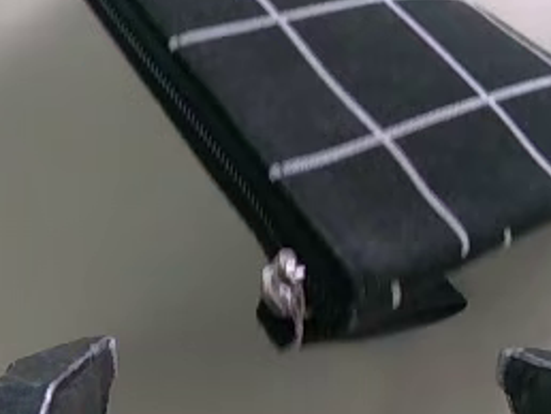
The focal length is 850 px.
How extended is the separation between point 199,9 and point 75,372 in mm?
97

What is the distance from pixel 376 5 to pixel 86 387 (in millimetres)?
130

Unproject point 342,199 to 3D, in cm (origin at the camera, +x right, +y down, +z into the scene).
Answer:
(1.1, -0.1, 13.8)

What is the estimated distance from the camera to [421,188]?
14.9 centimetres

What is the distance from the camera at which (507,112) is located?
0.176 metres

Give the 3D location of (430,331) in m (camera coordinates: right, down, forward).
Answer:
(0.033, 0.026, 0.178)

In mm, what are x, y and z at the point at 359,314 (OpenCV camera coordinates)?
(13, 16, 128)

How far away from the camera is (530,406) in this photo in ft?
0.315

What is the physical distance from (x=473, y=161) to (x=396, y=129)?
0.052 ft

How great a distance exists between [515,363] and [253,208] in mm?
52

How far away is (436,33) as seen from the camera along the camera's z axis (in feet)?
0.620

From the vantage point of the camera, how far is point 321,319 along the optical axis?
0.131 metres

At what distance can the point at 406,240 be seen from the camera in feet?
0.450

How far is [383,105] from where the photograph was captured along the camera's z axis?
162 mm

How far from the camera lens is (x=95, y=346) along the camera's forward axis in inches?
3.80

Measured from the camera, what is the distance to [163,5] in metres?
0.157
